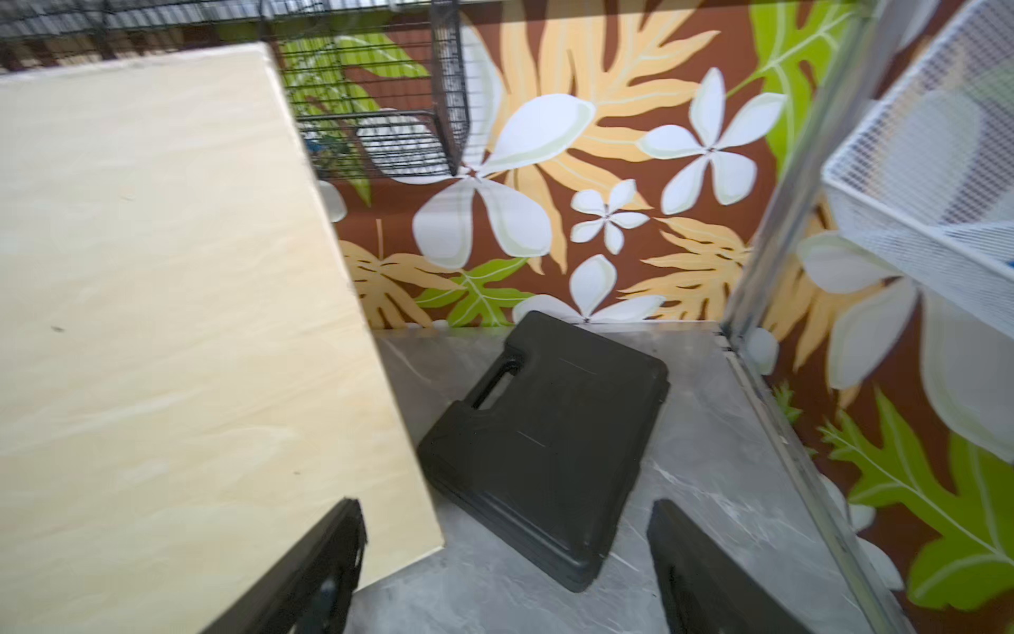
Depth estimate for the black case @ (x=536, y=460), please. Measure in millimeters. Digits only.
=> 330
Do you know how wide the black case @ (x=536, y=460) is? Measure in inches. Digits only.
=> 7.5
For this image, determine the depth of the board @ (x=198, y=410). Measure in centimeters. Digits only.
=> 18.4
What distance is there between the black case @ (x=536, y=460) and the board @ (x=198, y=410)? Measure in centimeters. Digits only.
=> 25.1
